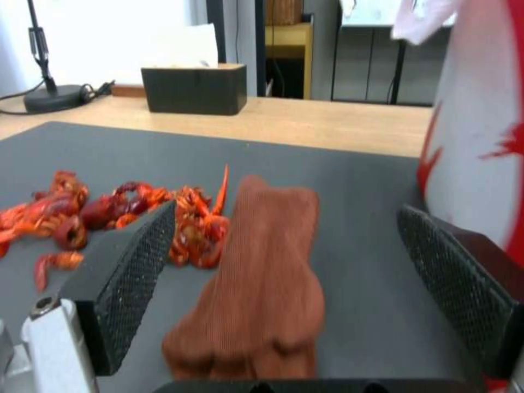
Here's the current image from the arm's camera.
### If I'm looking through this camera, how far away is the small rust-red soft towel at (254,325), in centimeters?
14.7

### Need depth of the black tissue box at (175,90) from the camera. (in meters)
0.616

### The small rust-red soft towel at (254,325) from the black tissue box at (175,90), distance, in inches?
22.1

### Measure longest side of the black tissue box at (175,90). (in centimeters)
23.9

